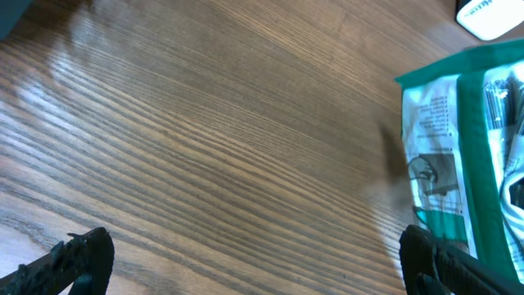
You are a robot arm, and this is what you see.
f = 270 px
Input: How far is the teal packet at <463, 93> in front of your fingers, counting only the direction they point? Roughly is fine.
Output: 124 millimetres
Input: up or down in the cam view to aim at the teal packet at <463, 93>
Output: up
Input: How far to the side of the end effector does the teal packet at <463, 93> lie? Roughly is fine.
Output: 150 millimetres to the right
